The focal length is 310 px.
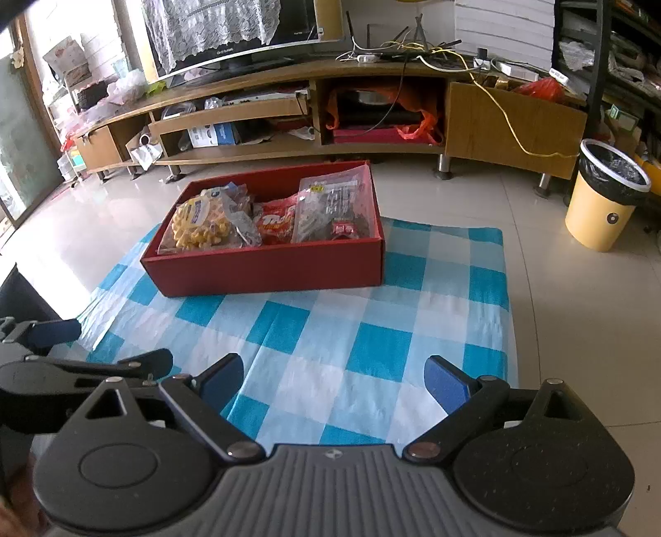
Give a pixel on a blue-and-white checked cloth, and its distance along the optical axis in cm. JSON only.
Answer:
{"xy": [331, 331], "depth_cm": 31.6}

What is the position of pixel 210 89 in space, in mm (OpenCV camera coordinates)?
(-418, -674, 828)

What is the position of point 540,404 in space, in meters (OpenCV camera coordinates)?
(0.056, 0.032, 0.065)

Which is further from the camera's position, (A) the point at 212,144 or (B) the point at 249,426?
(A) the point at 212,144

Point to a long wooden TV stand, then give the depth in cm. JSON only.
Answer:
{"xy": [310, 111], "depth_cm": 85.1}

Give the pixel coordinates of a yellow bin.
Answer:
(603, 206)

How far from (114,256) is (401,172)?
3.532ft

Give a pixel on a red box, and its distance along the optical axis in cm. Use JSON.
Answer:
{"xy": [265, 268], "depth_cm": 32.5}

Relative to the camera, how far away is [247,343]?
0.314 meters

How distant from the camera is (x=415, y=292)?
336mm

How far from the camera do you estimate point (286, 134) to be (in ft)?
3.422

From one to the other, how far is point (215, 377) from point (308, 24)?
1.126m

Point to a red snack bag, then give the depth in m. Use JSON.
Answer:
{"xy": [275, 222], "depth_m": 0.377}

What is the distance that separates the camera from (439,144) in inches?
33.09

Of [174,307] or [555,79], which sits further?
[555,79]

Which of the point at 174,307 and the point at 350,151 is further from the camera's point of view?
the point at 350,151

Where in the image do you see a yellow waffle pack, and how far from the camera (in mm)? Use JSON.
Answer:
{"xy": [198, 222], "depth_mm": 328}

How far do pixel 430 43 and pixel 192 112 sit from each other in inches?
35.66

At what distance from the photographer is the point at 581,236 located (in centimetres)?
70.3

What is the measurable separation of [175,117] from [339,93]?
614 mm

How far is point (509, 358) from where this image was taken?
0.278 m

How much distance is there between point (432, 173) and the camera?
98.4 centimetres

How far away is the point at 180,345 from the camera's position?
318mm
